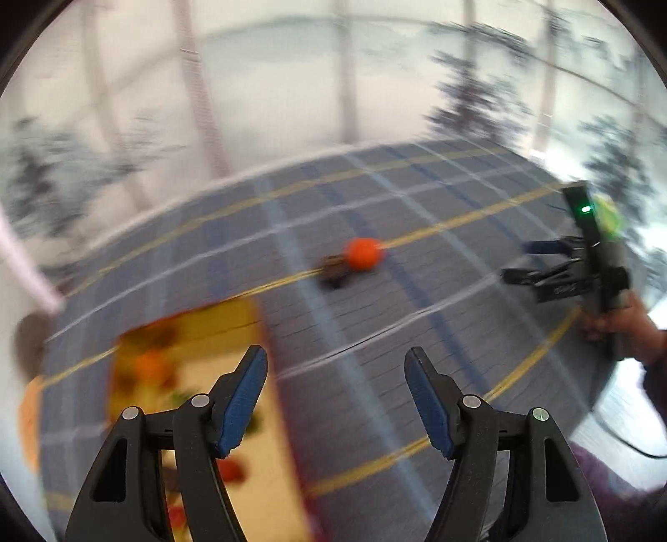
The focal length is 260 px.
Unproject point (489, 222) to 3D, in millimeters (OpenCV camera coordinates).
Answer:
(246, -94, 344)

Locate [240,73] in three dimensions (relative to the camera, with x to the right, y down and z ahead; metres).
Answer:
(-0.296, -0.663, 0.570)

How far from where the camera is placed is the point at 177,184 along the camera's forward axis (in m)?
0.834

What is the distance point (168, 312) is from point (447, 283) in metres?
0.347

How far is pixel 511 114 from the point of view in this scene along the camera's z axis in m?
0.759

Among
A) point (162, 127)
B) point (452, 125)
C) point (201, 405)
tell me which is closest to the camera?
point (201, 405)

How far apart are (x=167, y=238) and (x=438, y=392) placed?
475mm

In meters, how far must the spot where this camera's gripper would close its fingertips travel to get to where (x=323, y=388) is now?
0.101

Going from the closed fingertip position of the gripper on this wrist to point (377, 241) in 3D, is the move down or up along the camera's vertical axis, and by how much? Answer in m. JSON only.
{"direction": "up", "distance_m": 0.089}

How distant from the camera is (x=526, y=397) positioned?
177mm

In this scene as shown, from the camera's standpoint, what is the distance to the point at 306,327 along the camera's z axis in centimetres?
25.5

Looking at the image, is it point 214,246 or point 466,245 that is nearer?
point 466,245

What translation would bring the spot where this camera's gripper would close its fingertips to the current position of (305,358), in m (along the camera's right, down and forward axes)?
(-0.026, 0.037, 0.103)

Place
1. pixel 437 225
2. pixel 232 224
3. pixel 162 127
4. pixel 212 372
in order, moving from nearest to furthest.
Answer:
pixel 212 372 < pixel 437 225 < pixel 232 224 < pixel 162 127

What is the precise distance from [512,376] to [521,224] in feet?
0.909

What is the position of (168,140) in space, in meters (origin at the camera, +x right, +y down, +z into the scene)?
(-0.605, -0.519, 0.687)

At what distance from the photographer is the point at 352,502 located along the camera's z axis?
0.144 meters

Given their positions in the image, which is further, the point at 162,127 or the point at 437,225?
the point at 162,127

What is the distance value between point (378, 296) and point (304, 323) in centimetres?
8.3

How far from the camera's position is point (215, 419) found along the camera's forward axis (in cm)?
6.5

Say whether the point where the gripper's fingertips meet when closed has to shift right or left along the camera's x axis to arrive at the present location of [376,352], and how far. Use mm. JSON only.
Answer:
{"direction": "right", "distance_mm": 40}

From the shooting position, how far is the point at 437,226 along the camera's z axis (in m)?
0.343

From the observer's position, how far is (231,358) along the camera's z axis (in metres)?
0.235

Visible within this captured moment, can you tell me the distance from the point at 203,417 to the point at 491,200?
49.6 cm

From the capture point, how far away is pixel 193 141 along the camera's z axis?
0.704m

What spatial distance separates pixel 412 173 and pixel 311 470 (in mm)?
498

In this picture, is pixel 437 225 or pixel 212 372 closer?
pixel 212 372
